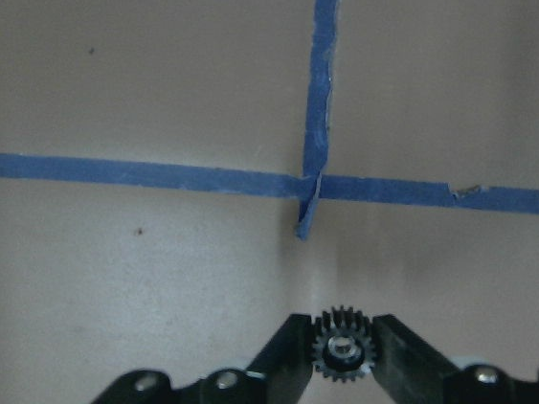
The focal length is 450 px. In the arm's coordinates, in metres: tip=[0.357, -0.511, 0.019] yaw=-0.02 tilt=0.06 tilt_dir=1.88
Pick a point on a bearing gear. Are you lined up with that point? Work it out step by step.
Bearing gear: pixel (345, 348)
Where the gripper would land: (336, 306)
Gap right in the image ≈ 0.001 m
Gap up in the image ≈ 0.005 m (measured in the arm's xy plane; from this camera angle, the point appears below the landing spot)
Image right, in the arm's axes = (cos(yaw), sin(yaw)) = (cos(-0.02), sin(-0.02)) = (1.000, -0.020)
Image up, in the arm's axes = (-sin(yaw), cos(yaw)) = (0.020, 1.000)
Move = gap right × image right + gap up × image up = 0.001 × (1.000, -0.020) + 0.005 × (0.020, 1.000) = (0.001, 0.005) m
Goal = tip + move = (0.357, -0.511) + (0.001, 0.005) = (0.358, -0.506) m
Distance to move = √(0.001² + 0.005²) = 0.005 m
Lined up (within 0.02 m)? 0.005 < 0.02, so yes
